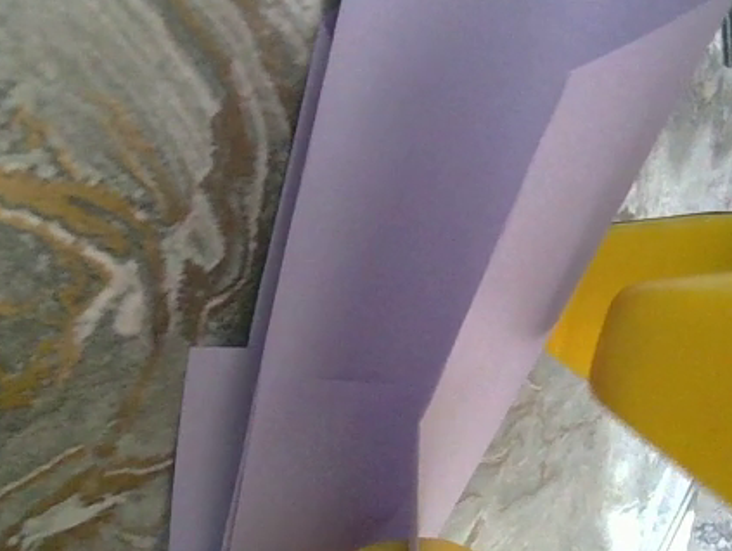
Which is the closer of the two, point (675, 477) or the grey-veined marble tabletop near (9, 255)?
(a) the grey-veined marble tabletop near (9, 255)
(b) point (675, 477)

a

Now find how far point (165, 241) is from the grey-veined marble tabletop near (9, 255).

17 mm

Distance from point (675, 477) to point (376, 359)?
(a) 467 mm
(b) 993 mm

a

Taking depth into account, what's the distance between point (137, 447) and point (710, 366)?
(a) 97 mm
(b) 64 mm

b

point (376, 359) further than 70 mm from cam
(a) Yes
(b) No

a

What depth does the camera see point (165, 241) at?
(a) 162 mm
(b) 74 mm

b

